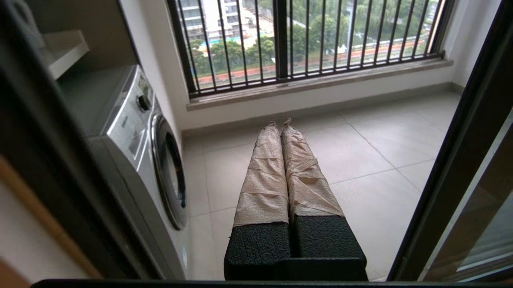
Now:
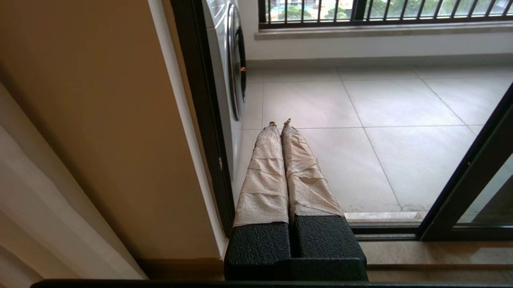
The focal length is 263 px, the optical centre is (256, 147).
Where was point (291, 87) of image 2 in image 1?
[232, 154]
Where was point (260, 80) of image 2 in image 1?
[200, 151]
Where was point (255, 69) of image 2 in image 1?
[193, 137]
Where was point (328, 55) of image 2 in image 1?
[262, 113]
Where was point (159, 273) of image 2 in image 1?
out of view
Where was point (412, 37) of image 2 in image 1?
[333, 87]
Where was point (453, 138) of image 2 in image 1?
[388, 183]
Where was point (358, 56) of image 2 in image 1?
[290, 109]
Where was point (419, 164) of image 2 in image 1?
[365, 219]
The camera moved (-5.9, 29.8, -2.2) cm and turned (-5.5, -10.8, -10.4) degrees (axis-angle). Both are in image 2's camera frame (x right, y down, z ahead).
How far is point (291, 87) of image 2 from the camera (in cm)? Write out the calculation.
Match in image 1: (232, 154)
Lens distortion: small
Without the rotation = (232, 154) rotated by (5.5, 10.8, 10.4) degrees = (283, 129)
Shift in y = 129 - 87 = 42 px
Pixels from centre = 129 - 147 = -18 px
Depth = (focal length · move down - pixels from centre · move ahead) / shift = (263 · 29.8 - (-18) · (-2.2)) / 42 = (7837.4 - 39.6) / 42 = 7797.8 / 42 = 185.7 cm
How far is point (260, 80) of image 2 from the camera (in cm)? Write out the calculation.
Match in image 1: (200, 151)
Lens distortion: small
Without the rotation = (200, 151) rotated by (5.5, 10.8, 10.4) degrees = (252, 120)
Shift in y = 120 - 80 = 40 px
Pixels from centre = 120 - 147 = -27 px
Depth = (focal length · move down - pixels from centre · move ahead) / shift = (263 · 29.8 - (-27) · (-2.2)) / 40 = (7837.4 - 59.4) / 40 = 7778 / 40 = 194.4 cm
